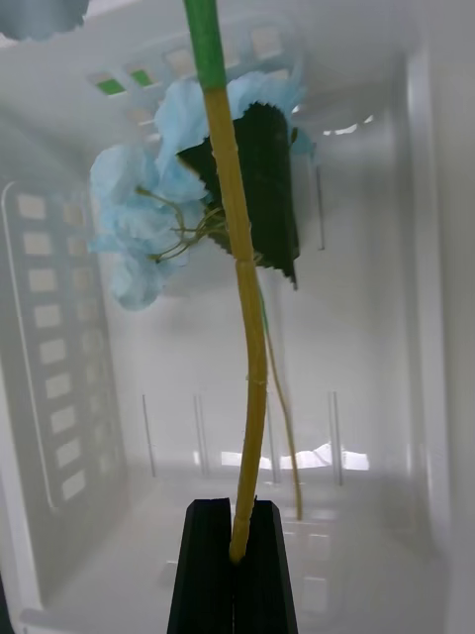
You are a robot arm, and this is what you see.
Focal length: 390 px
Between the point at <450, 399> and the point at <340, 614>, what's the distance?
[a] 15.5 cm
[b] 42.2 cm
[c] 25.6 cm
a
Quick one: depth of the point at <50, 404>?
[a] 16.7 cm
[b] 27.3 cm
b
what is distance of the point at <78, 385> to the camera
[a] 29.9 cm
[b] 58.7 cm
a
